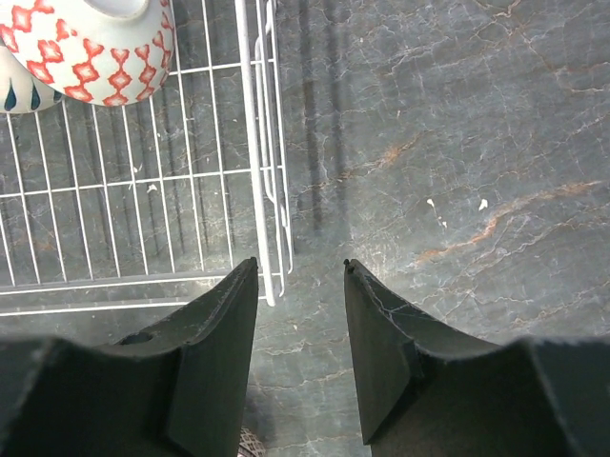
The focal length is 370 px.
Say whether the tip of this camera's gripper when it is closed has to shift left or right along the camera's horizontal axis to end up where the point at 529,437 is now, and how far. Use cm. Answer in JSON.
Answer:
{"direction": "right", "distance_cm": 2.3}

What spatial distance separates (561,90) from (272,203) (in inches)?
10.76

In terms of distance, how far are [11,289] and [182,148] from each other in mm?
248

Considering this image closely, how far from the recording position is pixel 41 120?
14.34 inches

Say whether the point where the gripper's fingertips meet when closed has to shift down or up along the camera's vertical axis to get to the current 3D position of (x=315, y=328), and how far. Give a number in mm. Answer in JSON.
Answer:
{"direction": "down", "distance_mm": 82}

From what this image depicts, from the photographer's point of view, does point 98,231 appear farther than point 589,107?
Yes

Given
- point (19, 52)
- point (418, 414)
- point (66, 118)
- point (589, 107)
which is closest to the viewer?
point (418, 414)

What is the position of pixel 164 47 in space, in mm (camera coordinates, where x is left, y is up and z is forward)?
(101, 132, 266)

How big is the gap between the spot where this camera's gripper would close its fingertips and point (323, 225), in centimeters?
20.8

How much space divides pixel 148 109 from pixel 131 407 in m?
0.360

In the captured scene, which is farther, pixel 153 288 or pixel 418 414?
pixel 153 288

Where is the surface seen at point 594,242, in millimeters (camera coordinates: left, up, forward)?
(-263, -12, 335)

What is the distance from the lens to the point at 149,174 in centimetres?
36.3

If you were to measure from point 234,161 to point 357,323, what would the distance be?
0.893ft

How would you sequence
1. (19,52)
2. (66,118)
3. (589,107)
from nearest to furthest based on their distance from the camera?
(19,52) → (589,107) → (66,118)

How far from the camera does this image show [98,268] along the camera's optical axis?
1.258ft

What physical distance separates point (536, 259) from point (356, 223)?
0.169 metres

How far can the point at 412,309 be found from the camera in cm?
9.4

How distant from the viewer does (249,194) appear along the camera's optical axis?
0.358 metres

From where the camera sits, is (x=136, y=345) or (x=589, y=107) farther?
(x=589, y=107)

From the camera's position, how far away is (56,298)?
39.3 cm

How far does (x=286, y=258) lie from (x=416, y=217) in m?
0.127

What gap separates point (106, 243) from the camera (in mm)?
378

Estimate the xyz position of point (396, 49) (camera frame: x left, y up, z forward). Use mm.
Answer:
(-80, 159, 326)

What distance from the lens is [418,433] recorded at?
0.064m

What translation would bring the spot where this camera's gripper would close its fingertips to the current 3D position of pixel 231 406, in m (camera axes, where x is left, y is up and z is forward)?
(0.016, -0.027, -0.058)

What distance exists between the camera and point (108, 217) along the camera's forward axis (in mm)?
373
